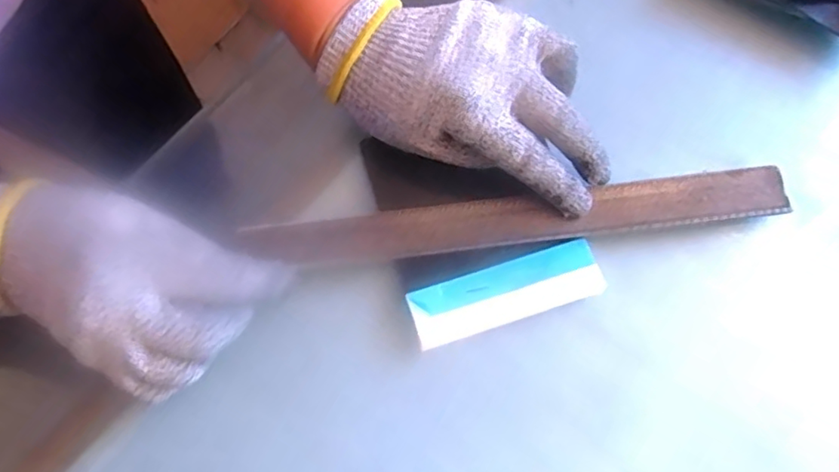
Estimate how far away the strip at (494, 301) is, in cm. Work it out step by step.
Edge pixels: (409, 310), (591, 250)
Physical size ~ 10.1 cm
Apparent size = sqrt((591 - 409)**2 + (310 - 250)**2) = 192 px
Focal length ~ 600 px
Depth = focal length * physical size / apparent size = 600 * 10.1 / 192 = 31.6 cm
